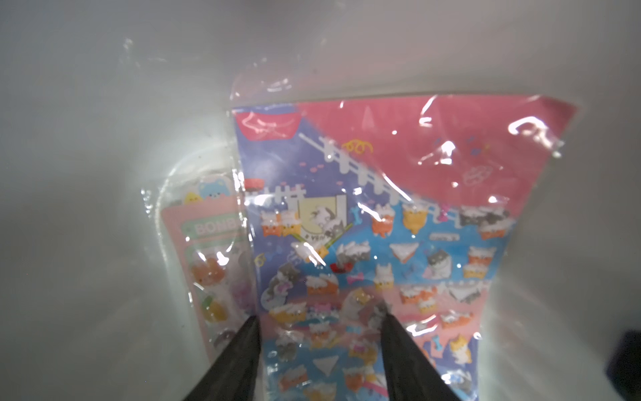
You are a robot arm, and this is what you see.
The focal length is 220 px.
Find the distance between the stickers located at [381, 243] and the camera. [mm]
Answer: The camera is 90 millimeters from the stickers located at [381, 243].
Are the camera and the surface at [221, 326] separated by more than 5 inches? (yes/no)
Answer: No.
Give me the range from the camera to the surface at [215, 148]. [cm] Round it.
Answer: Around 8 centimeters.
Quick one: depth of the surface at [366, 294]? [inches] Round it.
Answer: Its depth is about 4 inches.
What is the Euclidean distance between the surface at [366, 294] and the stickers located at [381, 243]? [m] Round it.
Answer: Roughly 0.02 meters in a straight line.
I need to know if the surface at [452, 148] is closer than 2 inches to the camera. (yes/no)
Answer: No.
